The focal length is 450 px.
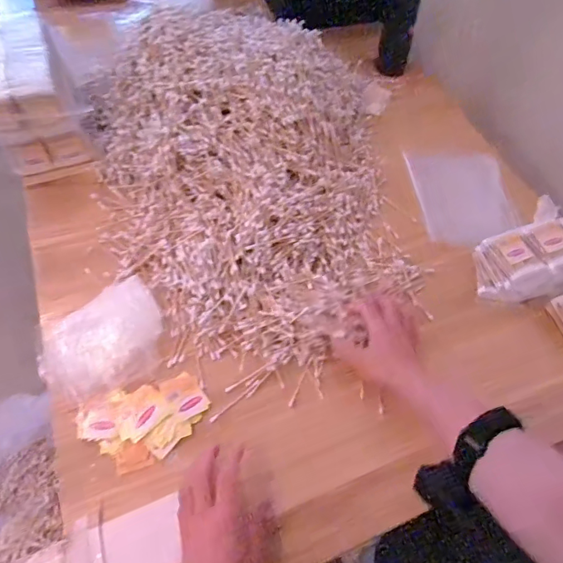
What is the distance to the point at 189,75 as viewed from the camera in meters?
0.692

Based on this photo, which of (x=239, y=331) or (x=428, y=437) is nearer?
(x=428, y=437)

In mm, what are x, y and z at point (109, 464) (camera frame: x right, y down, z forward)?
(-185, 198, 509)

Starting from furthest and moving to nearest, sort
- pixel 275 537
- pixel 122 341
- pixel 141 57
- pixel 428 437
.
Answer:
pixel 141 57, pixel 122 341, pixel 428 437, pixel 275 537

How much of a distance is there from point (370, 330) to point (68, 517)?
38.3 centimetres

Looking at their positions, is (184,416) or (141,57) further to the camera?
(141,57)

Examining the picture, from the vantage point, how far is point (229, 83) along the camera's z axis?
678 mm

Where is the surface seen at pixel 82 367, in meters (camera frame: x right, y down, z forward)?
(-0.231, 0.100, 0.546)

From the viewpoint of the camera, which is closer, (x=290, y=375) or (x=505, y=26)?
(x=290, y=375)

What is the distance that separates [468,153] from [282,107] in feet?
1.078

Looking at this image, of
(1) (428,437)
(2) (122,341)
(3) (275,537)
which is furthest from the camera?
(2) (122,341)

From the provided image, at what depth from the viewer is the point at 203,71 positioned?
0.692 m

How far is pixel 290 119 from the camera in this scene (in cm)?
65.6

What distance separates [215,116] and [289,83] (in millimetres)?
124

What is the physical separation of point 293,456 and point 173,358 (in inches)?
7.34

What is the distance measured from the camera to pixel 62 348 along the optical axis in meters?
0.549

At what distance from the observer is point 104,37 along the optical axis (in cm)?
102.0

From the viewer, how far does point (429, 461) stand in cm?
50.1

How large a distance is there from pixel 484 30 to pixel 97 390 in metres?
0.854

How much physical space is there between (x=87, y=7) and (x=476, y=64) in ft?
2.782

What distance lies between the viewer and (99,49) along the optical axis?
3.357ft

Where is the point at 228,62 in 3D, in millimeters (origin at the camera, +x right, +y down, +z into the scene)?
(-83, -343, 692)

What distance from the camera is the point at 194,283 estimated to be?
58.7cm
